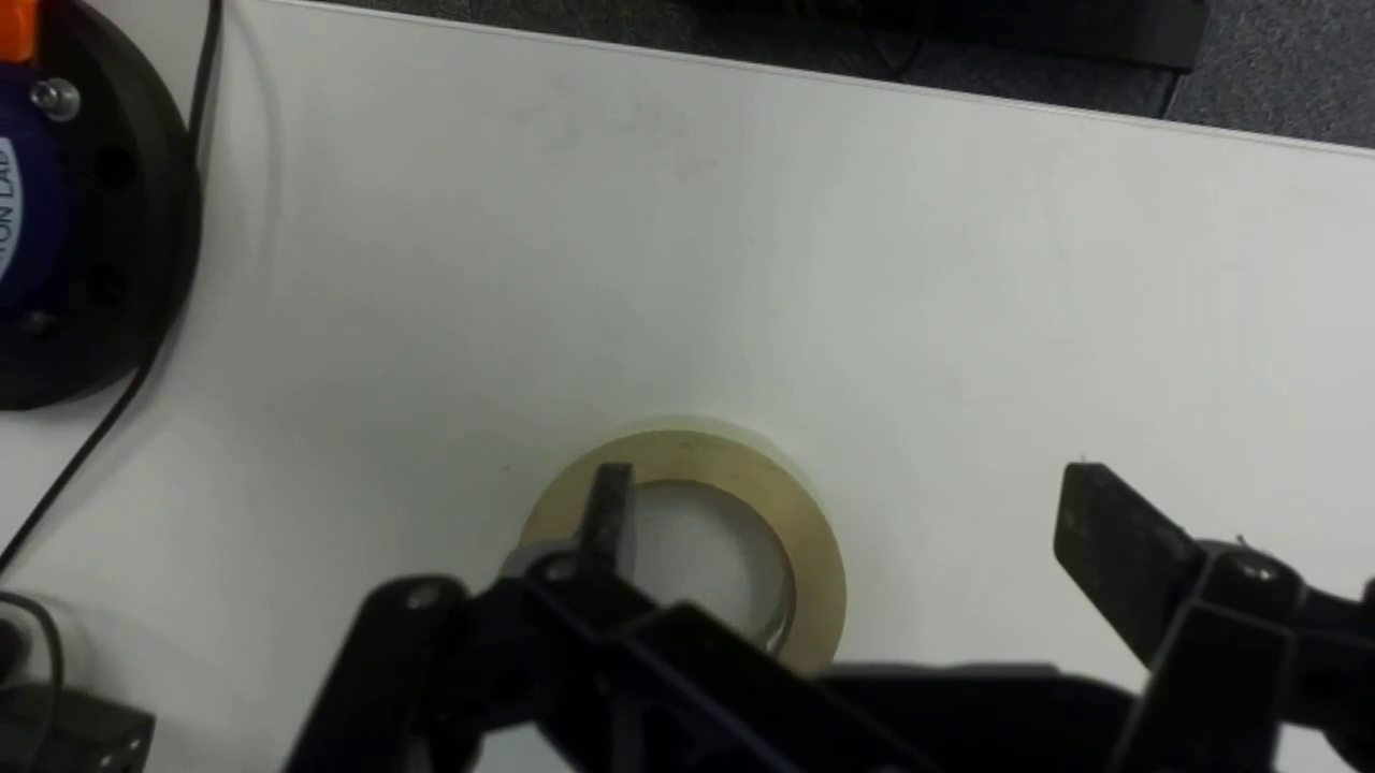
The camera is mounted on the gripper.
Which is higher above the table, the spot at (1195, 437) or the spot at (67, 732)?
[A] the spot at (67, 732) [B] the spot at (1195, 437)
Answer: [A] the spot at (67, 732)
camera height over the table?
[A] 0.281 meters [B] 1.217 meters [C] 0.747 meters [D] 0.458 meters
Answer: [A] 0.281 meters
